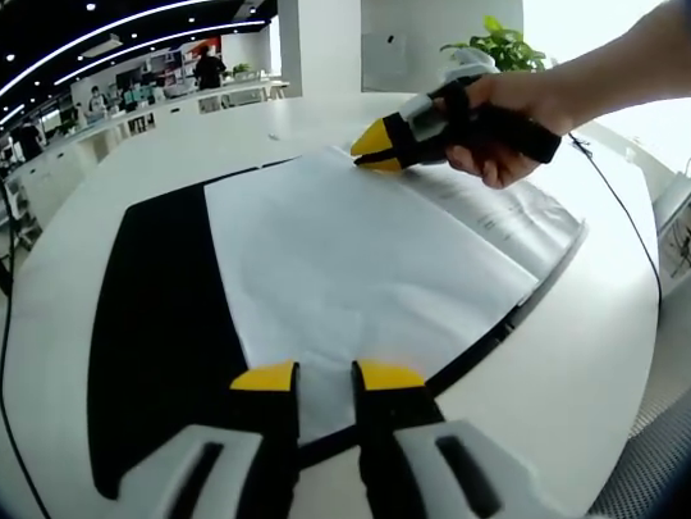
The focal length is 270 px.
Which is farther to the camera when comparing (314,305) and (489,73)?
(489,73)

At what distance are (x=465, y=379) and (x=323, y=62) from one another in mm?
2999

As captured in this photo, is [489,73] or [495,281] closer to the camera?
[495,281]

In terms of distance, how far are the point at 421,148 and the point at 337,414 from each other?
23.1cm

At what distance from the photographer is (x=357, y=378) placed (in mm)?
100

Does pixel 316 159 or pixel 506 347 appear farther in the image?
pixel 316 159

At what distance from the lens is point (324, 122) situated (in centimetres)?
52.8

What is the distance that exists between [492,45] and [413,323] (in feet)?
3.009

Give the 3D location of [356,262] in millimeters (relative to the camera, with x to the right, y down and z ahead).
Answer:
(7, 2, 181)

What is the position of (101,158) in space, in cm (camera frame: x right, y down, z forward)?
(-247.1, -99.0, 175.0)

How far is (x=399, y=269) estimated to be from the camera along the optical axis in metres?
0.173

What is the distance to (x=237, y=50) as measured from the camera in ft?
14.901

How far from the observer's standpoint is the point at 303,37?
1983mm

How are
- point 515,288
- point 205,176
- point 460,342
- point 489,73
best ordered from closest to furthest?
1. point 460,342
2. point 515,288
3. point 489,73
4. point 205,176

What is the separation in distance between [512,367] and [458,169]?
0.189 meters

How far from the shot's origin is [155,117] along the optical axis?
1537 millimetres

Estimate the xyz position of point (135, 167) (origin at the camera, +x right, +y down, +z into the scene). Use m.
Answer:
(-0.403, -0.172, 0.379)

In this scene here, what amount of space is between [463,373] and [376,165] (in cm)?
22.1

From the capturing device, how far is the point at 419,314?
147 mm

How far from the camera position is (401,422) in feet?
0.229

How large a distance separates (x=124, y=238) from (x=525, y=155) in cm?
39.3

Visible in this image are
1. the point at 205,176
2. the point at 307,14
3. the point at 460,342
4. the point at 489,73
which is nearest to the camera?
the point at 460,342

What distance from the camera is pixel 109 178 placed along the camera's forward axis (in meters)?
0.351
